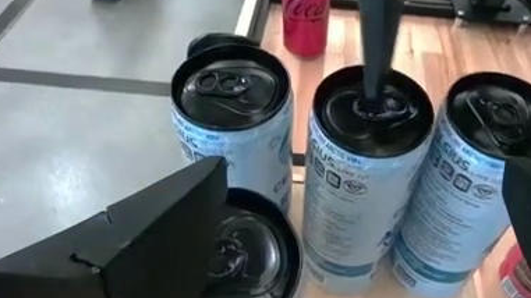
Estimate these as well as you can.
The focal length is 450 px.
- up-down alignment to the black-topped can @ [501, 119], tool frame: 2.2 cm down
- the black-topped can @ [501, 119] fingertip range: 11.5 cm
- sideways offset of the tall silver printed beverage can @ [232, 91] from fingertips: 5.4 cm left
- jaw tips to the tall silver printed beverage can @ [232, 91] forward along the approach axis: 9.7 cm
